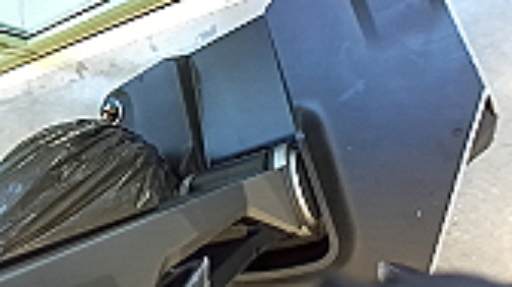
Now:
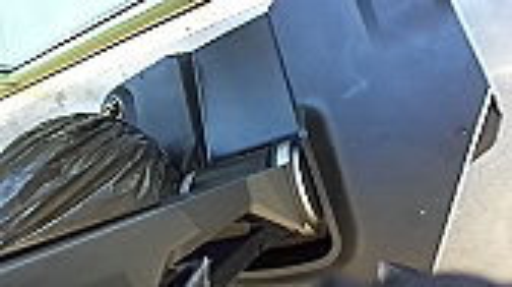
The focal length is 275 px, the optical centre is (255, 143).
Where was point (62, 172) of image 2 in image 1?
[63, 179]
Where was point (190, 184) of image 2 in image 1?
[188, 188]
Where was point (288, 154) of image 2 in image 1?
[284, 157]
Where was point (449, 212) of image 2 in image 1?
[446, 211]
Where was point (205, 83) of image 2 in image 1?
[202, 86]
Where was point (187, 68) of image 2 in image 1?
[184, 71]
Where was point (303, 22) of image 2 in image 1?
[299, 25]
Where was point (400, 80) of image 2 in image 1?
[396, 82]
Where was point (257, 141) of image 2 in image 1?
[254, 144]
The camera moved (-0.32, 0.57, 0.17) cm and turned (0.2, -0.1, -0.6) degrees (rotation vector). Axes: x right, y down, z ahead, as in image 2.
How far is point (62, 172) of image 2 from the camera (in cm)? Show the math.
Same point in image 1: (63, 179)
Lens distortion: small
With the camera's turn undone = (63, 179) rotated by (-0.2, 0.1, 0.6) degrees = (63, 178)
Disparity in y = 178 − 172 = 6 px, too small to triangulate
Estimated depth ≈ 30.4 cm
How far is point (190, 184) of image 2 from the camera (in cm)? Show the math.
Same point in image 1: (188, 188)
Lens distortion: small
With the camera's turn undone = (188, 188) rotated by (-0.2, 0.1, 0.6) degrees = (188, 188)
Disparity in y = 188 − 184 = 4 px, too small to triangulate
Estimated depth ≈ 38.4 cm
